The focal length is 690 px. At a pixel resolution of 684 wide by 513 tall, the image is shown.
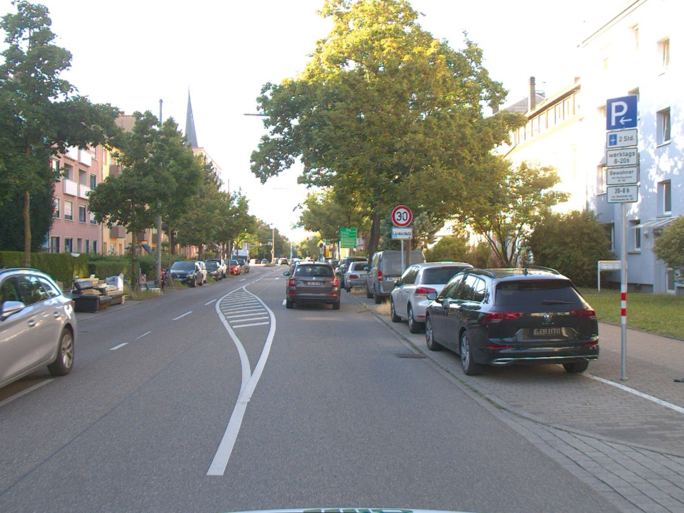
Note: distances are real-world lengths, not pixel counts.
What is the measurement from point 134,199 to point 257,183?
5355mm

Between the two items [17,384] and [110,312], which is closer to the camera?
[17,384]

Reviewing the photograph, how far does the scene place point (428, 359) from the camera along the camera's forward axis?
38.0 ft

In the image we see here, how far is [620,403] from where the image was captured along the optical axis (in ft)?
25.2

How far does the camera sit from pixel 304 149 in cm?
2613

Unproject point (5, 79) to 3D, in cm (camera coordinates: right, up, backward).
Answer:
(-846, 425, -1711)

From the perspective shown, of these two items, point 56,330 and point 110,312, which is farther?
point 110,312

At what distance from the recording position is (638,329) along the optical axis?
15.4 meters

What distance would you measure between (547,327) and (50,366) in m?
7.02

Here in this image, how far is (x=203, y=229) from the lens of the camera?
4893 centimetres

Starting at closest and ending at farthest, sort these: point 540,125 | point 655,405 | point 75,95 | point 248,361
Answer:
point 655,405
point 248,361
point 75,95
point 540,125

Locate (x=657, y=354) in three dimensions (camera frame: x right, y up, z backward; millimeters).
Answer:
(5152, -1522, -11443)

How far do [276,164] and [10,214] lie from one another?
12.0 metres

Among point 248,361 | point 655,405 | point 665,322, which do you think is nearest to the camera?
point 655,405

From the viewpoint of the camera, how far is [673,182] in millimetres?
27663

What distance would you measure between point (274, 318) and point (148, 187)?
11.2m

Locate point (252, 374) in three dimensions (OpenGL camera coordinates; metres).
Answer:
(-1.21, -1.51, -9.27)

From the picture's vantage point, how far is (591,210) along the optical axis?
3250cm

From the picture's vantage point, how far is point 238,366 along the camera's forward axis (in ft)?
32.5

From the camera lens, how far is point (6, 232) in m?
29.9

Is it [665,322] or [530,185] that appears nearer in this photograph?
[665,322]

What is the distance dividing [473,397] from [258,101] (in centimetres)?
2366

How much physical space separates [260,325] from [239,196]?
46651 mm
